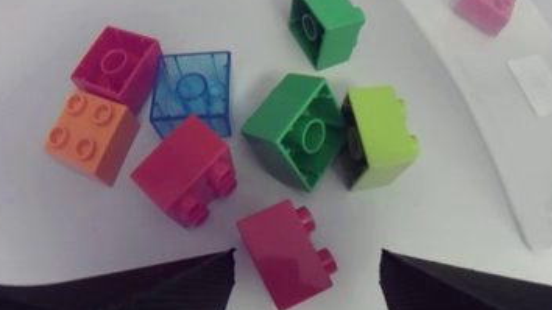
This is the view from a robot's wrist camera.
Query: Okay, the dark green brick @ (298, 130) versus the magenta brick @ (116, 66): which one's closer to the camera?
Result: the dark green brick
Query: Please report the distance between the lens and the lime brick @ (379, 136). In mm, please.
Result: 123 millimeters
Query: Which is the far one, pixel (167, 175) or pixel (452, 125)?
Result: pixel (452, 125)
Query: The red brick @ (287, 253) vs the orange brick @ (92, 134), which is nearer the lens?
Result: the red brick
Query: Which is the far one, pixel (499, 50) or the blue brick @ (192, 89)?
Result: pixel (499, 50)
Query: At what distance from the camera does pixel (253, 211) appear? In mm, please.
Result: 144 millimeters
Query: Give me the range from the camera to pixel (325, 103). In mm, please.
Result: 135 millimeters
